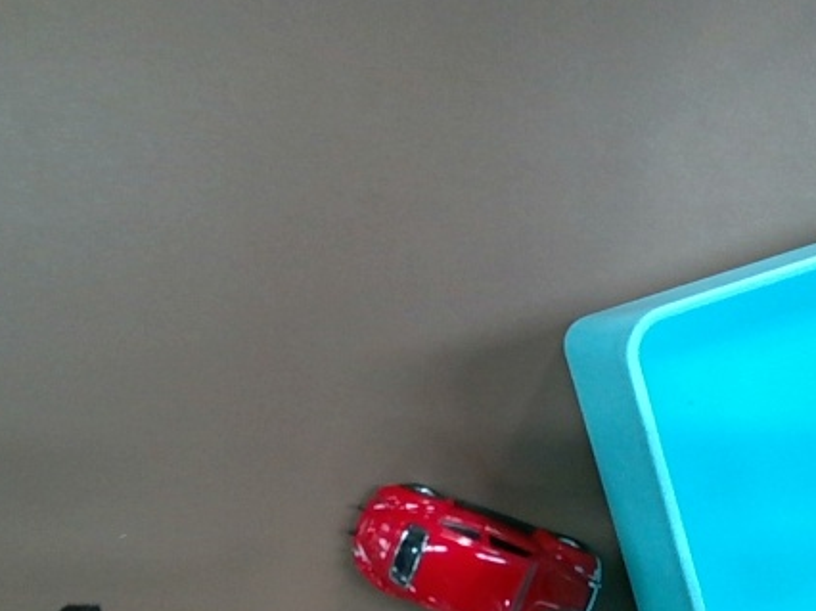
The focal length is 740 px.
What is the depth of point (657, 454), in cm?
22.9
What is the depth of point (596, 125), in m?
0.320
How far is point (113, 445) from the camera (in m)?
0.322
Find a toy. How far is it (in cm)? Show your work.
Location: (470, 562)
Edges: (355, 524), (590, 606)
Span in the image = √((590 − 355)² + (606 − 524)²) = 249 px
Real span ≈ 10.8 cm
Distance from the camera = focal length × real span / span in the image = 740 × 10.8 / 249 = 32.1 cm
